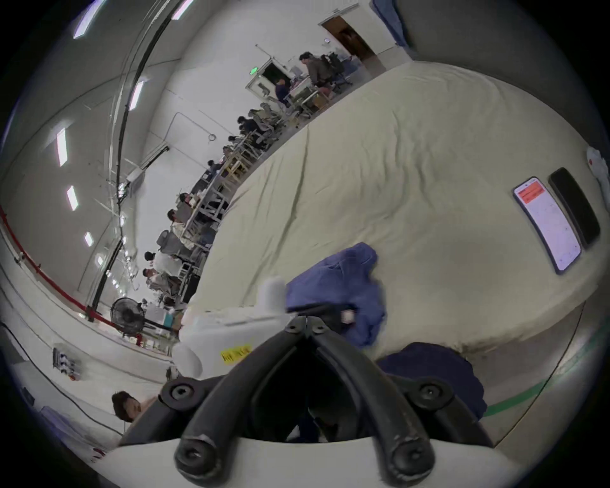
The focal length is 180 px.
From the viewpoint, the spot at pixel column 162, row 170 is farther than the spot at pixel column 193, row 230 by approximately four hundred ninety-one centimetres.
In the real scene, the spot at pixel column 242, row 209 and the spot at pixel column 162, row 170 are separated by one thousand sixty-eight centimetres, point to point.
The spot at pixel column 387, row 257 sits thirty-one centimetres from the camera.
